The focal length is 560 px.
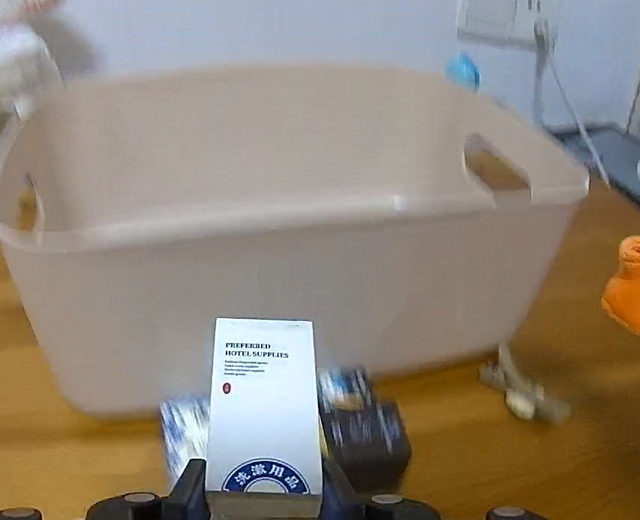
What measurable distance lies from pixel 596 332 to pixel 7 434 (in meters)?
0.374

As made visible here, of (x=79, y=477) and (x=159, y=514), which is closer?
(x=159, y=514)

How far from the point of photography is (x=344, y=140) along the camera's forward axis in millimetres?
418

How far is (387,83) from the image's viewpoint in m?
0.403

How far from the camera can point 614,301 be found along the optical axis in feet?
0.653

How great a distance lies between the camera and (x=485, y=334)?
0.300m

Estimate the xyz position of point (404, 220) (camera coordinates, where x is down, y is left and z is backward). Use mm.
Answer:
(-16, -34, -221)

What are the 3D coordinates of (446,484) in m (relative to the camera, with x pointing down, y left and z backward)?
(0.106, -0.063, -0.250)

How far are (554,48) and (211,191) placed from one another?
24.73 inches

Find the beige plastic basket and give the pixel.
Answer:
[286, 210]

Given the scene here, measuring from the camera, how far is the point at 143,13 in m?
0.582

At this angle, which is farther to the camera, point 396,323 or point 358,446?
point 396,323

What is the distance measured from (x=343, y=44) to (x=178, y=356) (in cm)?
55.2

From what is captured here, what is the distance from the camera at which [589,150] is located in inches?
28.58

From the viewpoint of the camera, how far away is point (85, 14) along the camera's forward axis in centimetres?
55.8

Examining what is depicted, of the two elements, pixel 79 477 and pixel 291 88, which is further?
pixel 291 88

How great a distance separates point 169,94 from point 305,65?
96mm

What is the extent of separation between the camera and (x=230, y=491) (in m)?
0.129
